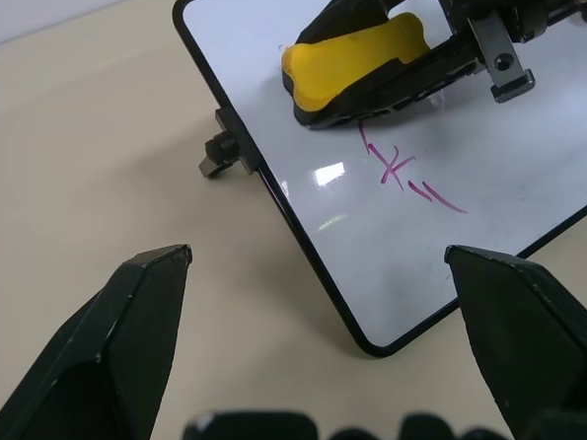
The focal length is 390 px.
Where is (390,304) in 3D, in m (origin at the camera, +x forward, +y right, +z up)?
(0.181, 0.045, -0.039)

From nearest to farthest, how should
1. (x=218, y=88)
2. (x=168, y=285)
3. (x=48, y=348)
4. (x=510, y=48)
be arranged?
(x=48, y=348) → (x=168, y=285) → (x=510, y=48) → (x=218, y=88)

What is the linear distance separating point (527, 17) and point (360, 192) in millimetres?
92

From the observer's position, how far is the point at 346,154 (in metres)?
0.188

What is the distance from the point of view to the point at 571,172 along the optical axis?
21.2 cm

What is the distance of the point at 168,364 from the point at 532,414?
2.84 inches

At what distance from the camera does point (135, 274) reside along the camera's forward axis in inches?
2.86

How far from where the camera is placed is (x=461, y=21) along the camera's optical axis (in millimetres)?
142

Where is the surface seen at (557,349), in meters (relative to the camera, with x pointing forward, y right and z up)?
(0.065, 0.044, -0.022)

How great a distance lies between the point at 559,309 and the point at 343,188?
124 millimetres

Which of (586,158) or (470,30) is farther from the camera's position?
(586,158)

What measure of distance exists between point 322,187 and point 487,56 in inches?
3.30

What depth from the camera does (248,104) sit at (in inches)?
7.19

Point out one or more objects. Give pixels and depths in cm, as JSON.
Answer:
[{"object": "eraser", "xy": [352, 59], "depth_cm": 16.9}, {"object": "drawings", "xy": [391, 168], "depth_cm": 19.1}]

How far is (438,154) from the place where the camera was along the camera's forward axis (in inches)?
7.74

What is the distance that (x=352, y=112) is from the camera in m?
0.168

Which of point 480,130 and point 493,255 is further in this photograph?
point 480,130

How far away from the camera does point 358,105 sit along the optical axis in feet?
0.539
